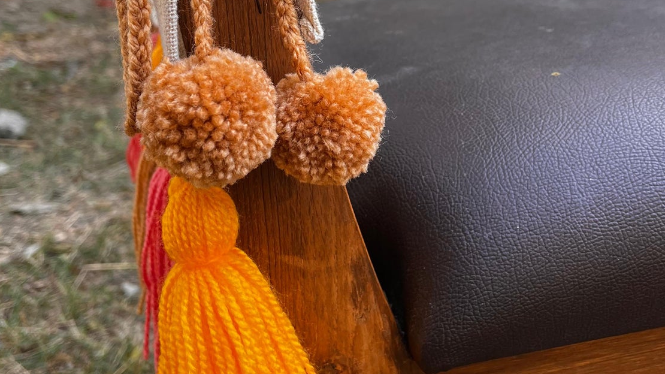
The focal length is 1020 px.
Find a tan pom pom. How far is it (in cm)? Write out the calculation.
Location: (208, 117)
Edge pixels: (138, 126), (274, 108)
Size in pixels = √((274 - 138)² + (126 - 108)²) = 137 px
True size ≈ 4.1 cm
Depth = focal length · true size / size in pixels = 1020 · 4.1 / 137 = 30.5 cm
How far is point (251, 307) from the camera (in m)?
0.337
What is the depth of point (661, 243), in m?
0.362
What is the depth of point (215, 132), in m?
0.299
